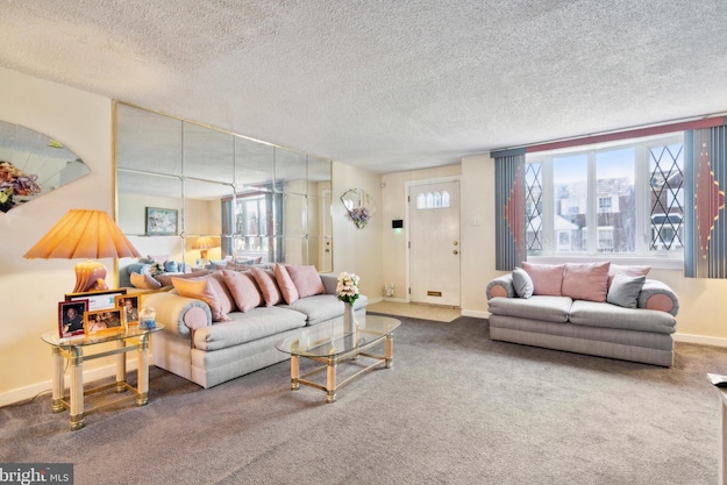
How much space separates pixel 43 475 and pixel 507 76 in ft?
12.7

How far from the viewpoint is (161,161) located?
135 inches

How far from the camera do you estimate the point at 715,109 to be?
11.4ft

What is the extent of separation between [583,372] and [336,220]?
3.81 m

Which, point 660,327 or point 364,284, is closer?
point 660,327

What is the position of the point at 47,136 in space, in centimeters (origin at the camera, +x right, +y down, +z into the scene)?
(-253, -85, 273)

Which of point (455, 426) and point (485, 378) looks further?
point (485, 378)

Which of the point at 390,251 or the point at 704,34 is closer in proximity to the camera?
the point at 704,34

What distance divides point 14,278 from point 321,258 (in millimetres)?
3402

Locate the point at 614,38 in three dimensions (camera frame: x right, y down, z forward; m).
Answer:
(1.63, -1.32, 2.20)

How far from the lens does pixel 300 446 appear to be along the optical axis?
1.97 m

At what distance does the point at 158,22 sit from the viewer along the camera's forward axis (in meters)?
2.01

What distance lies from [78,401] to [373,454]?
1927mm

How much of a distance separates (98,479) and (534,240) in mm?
5217

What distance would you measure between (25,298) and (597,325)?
498 cm

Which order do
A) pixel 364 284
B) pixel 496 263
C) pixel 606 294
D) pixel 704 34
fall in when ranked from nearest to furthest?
pixel 704 34 → pixel 606 294 → pixel 496 263 → pixel 364 284

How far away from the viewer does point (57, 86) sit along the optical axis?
2768 millimetres

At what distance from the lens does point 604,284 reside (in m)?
3.84

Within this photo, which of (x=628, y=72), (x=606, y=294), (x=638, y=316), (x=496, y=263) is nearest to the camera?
(x=628, y=72)

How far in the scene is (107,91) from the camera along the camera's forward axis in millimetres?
2911

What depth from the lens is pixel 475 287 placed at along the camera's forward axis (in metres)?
5.24

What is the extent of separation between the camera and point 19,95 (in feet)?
8.51

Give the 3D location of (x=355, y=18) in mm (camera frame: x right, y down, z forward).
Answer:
(-48, -1311, 1986)
